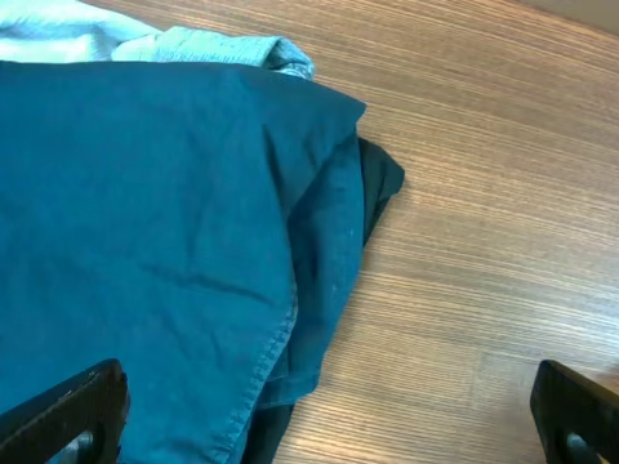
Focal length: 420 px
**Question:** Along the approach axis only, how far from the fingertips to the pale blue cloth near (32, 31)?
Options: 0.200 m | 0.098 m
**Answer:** 0.200 m

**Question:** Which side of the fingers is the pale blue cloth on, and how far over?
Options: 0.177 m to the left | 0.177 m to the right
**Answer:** 0.177 m to the left

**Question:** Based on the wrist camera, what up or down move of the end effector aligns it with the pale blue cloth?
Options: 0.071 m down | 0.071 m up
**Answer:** 0.071 m up

